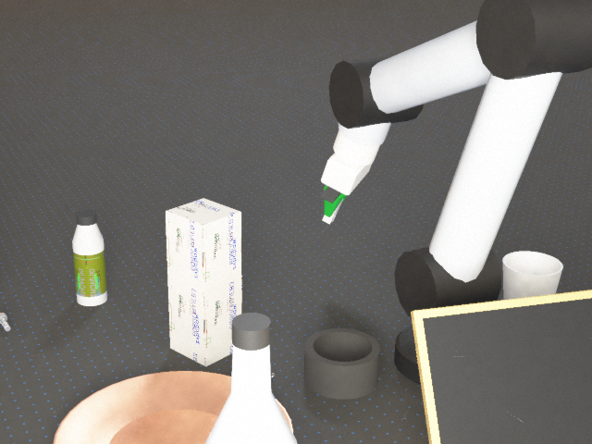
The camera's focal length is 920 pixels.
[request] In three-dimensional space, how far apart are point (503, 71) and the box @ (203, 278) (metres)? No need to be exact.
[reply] 0.5 m
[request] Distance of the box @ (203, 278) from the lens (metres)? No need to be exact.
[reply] 1.2 m
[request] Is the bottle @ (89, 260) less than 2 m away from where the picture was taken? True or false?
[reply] true
